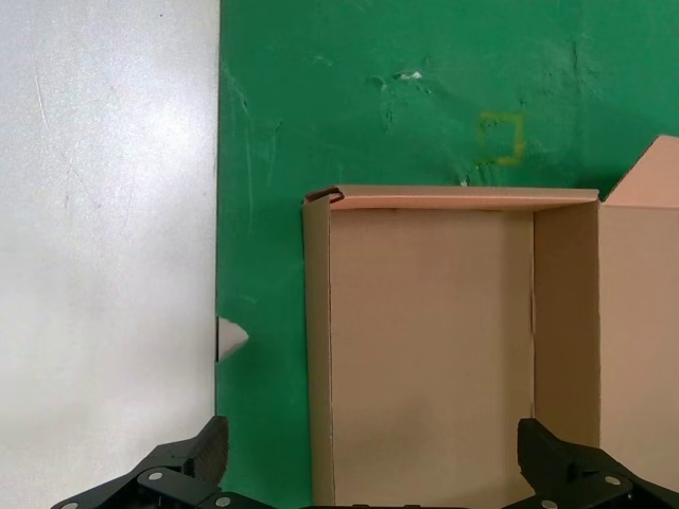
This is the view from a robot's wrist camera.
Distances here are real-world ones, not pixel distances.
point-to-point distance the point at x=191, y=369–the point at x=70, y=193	11.5cm
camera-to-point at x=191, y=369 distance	23.8cm
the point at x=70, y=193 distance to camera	21.5cm
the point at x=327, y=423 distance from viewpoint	23.5cm
